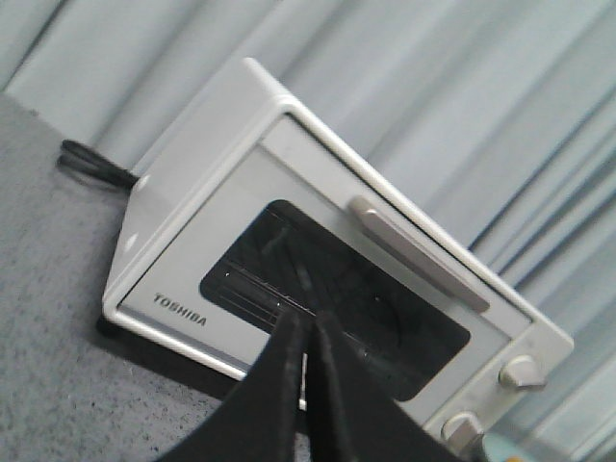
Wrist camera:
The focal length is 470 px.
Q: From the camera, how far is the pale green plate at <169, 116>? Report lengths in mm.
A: Not in frame.
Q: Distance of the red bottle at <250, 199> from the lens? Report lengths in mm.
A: No red bottle in view.
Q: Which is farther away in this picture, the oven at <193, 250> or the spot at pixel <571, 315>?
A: The spot at pixel <571, 315>.
